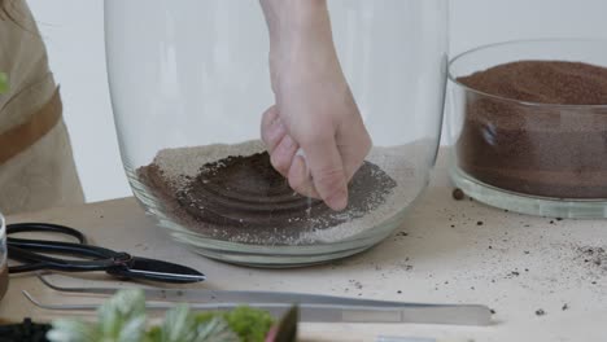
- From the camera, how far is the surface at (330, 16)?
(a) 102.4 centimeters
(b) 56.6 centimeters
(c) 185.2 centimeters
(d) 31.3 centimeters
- a
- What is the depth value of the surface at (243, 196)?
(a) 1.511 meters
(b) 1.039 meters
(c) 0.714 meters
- b
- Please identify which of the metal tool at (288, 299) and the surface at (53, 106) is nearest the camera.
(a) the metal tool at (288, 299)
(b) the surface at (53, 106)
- a
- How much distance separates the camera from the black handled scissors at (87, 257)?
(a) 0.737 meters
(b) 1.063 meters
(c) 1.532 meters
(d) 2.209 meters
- b
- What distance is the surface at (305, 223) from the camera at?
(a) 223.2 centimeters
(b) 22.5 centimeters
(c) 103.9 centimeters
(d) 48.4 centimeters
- c
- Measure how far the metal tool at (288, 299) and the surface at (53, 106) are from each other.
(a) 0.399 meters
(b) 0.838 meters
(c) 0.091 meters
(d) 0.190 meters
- a
